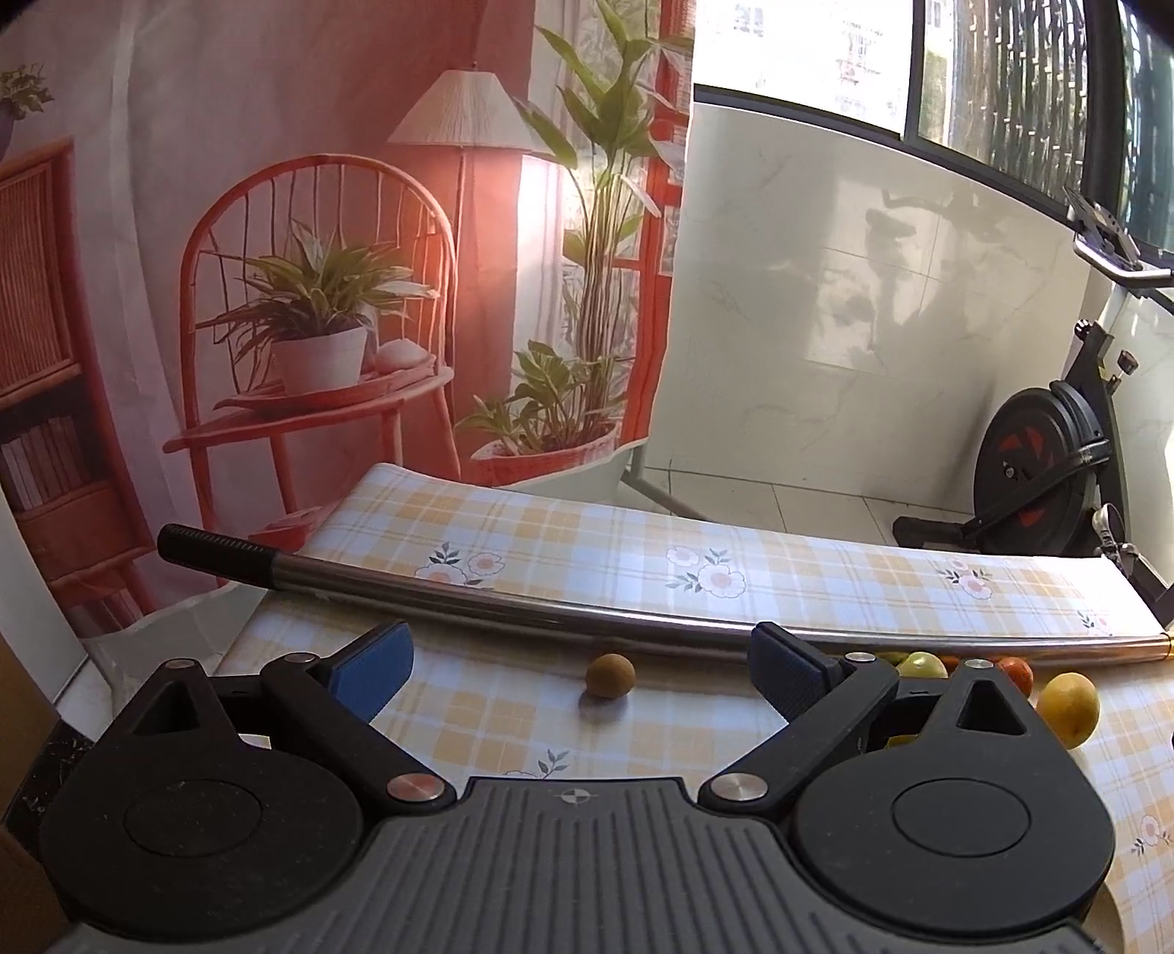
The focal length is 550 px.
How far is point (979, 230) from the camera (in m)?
1.029
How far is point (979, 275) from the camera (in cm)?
109.3
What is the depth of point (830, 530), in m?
1.350
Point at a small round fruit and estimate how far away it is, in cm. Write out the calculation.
Pixel: (609, 677)
Edges: (585, 676), (635, 676)
Apparent span = 635 − 585 = 50 px
Real span ≈ 2.9 cm
Depth = focal length × real span ÷ apparent span = 550 × 2.9 ÷ 50 = 31.9 cm
